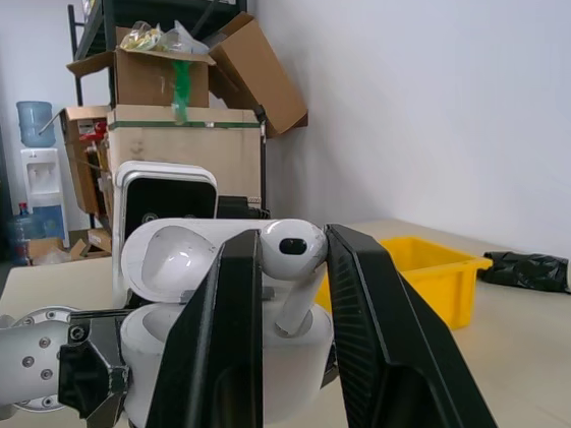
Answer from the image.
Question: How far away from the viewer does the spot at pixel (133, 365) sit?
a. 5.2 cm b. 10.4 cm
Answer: b. 10.4 cm

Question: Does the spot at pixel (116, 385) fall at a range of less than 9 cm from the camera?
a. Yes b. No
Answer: b. No

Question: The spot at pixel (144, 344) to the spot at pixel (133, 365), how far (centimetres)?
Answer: 0.8 cm.

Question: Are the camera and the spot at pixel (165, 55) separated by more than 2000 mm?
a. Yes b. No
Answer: b. No

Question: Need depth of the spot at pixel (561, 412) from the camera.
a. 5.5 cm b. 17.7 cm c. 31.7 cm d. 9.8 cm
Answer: c. 31.7 cm

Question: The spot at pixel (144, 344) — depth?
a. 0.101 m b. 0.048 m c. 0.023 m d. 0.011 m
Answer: a. 0.101 m

